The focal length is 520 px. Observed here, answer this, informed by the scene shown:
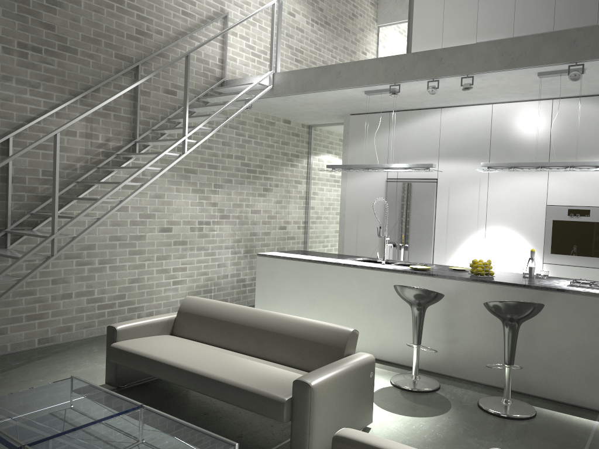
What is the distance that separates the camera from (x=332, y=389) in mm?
3276

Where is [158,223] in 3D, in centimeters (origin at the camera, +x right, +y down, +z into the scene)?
(-178, -1, 654)

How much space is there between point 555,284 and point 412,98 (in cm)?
297

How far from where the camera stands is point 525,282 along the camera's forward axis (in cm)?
471

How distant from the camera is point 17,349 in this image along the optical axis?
5.21m

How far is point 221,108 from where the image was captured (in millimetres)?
6055

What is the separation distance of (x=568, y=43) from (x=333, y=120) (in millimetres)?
4205

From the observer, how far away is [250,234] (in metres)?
7.96

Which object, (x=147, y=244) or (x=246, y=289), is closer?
(x=147, y=244)

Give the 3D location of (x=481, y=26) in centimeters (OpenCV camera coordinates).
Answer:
(307, -334, 876)

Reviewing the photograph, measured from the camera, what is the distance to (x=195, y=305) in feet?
15.3

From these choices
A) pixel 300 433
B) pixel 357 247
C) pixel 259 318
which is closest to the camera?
pixel 300 433

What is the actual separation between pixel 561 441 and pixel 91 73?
560cm

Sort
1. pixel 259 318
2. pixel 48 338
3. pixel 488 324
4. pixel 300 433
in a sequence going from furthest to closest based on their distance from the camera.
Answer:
pixel 48 338, pixel 488 324, pixel 259 318, pixel 300 433

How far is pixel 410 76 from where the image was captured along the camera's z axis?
5.64 m

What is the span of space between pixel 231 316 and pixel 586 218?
4277 millimetres

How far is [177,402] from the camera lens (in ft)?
13.4

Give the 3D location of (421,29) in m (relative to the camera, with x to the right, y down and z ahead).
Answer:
(2.21, -3.53, 9.38)

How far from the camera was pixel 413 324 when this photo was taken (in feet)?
15.5

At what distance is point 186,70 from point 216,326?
9.35 feet

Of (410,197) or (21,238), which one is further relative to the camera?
(410,197)

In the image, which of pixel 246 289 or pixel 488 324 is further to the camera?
pixel 246 289

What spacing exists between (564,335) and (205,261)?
4.56m
